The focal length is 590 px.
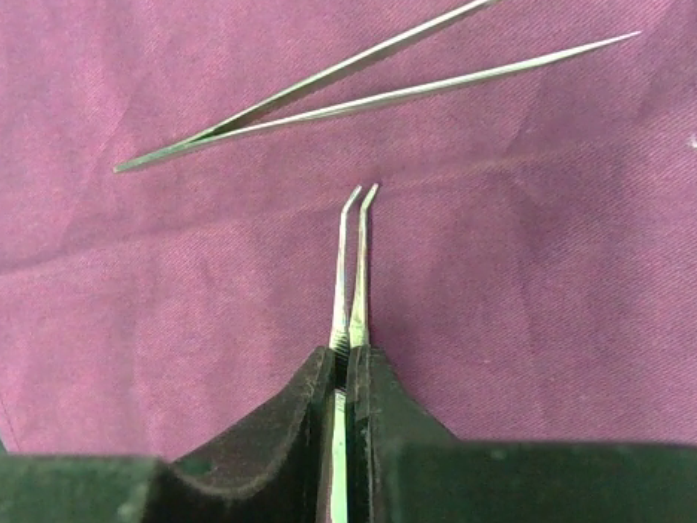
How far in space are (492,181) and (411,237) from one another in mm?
23

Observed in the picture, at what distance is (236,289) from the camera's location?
0.538 feet

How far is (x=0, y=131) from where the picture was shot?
0.185 metres

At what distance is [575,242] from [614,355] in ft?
0.090

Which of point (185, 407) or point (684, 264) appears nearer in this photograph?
point (684, 264)

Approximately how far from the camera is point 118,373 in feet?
0.611

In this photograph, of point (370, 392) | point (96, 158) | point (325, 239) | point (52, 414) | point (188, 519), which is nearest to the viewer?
point (188, 519)

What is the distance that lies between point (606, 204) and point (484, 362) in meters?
0.047

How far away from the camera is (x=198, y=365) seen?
0.572ft

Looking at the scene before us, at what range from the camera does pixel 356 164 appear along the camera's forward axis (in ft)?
0.472

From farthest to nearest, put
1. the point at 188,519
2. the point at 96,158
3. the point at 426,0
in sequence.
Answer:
the point at 96,158
the point at 426,0
the point at 188,519

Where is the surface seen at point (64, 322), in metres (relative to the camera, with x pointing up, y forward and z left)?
(-0.020, 0.191, 0.091)

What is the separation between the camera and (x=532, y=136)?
0.127 m

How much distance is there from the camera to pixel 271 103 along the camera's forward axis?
0.149 metres

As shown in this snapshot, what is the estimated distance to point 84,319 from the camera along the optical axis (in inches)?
7.38

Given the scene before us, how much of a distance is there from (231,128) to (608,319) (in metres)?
0.104

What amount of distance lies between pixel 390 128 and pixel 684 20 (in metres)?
0.063

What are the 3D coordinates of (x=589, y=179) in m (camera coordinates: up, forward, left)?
(0.018, 0.124, -0.052)

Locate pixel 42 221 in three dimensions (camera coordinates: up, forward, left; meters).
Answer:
(0.012, 0.186, 0.095)

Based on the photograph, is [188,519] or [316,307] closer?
[188,519]

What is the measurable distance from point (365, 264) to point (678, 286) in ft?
0.234

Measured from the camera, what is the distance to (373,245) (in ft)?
0.480

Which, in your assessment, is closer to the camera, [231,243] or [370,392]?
[370,392]
